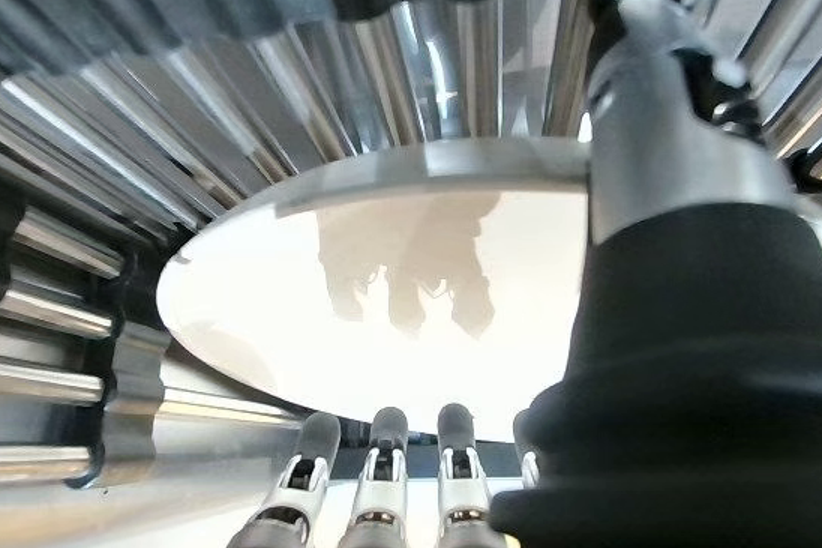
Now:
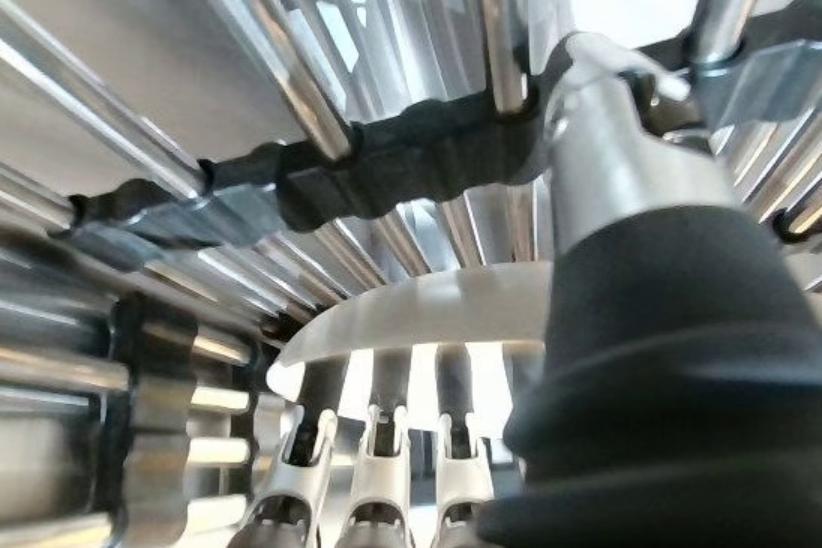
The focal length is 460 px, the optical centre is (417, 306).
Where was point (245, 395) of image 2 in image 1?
[107, 316]
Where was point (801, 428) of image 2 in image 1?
on the gripper
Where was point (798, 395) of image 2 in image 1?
on the gripper
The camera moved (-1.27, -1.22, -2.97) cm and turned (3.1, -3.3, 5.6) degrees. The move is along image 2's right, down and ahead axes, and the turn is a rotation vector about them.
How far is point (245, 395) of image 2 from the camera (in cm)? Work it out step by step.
In image 1: (107, 316)
Lens distortion: small
Corrected for the turn = (107, 316) rotated by (-3.1, 3.3, -5.6) degrees = (146, 368)
Disparity in x = 146 − 245 = -99 px
Pixels from centre = 146 − 417 = -271 px
Depth = (focal length × move right − pixels from centre × move ahead) ÷ disparity = (460 × (-1.27) − (-271) × (-2.97)) ÷ (-99) = (-584.2 − 804.87) ÷ (-99) = -1389.07 ÷ (-99) = 14.0 cm
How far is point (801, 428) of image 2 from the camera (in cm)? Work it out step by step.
In image 1: it moves with the camera, so can't triangulate
Depth by eye ≈ 4.0 cm
